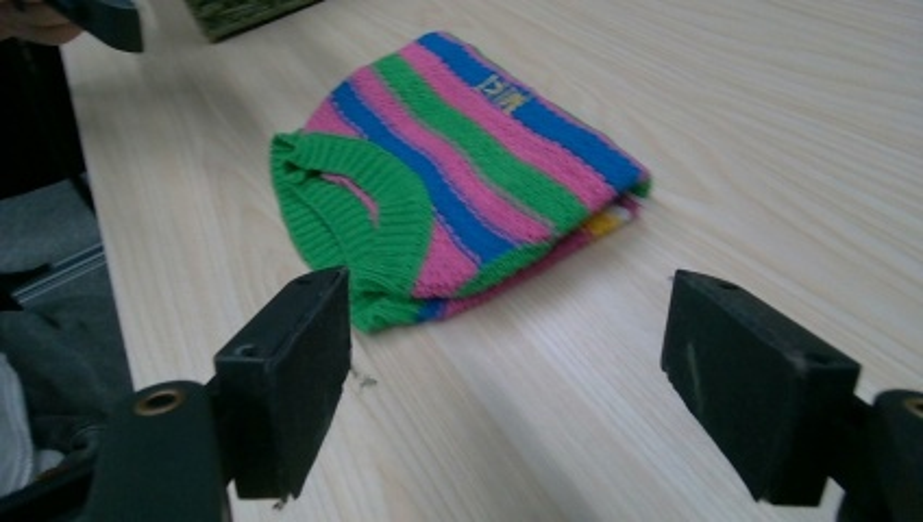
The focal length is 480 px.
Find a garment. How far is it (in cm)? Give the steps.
Pixel: (447, 181)
Edge pixels: (302, 252), (558, 109)
Span in the image = sqrt((558 - 302)**2 + (252 - 109)**2) = 293 px
Physical span ~ 13.1 cm
Depth = focal length * physical span / span in the image = 480 * 13.1 / 293 = 21.5 cm
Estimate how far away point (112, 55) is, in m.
0.383
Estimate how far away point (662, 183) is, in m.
0.214
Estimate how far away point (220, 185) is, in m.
0.257
